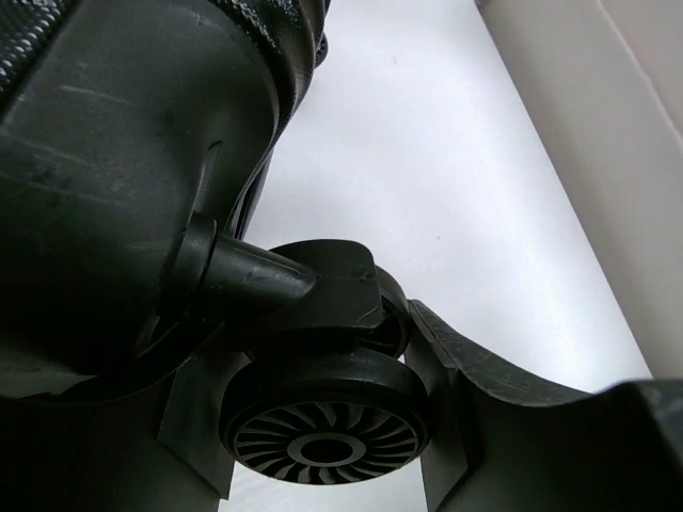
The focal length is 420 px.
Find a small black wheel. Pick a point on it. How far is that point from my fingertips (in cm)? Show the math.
Where the fingertips would meet: pixel (328, 307), depth ≈ 14.9 cm
Small black wheel: pixel (326, 428), depth ≈ 10.2 cm
Forward = object depth - fingertip depth = 10.2 - 14.9 = -4.7 cm
Right of the fingertips ≈ 0.1 cm
Down from the fingertips ≈ 2.4 cm
Distance = √(forward² + right² + down²) = √((-4.7)² + 0.1² + 2.4²) = 5.3 cm
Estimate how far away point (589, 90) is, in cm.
63.0
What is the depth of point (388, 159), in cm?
43.9
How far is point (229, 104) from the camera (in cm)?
9.9
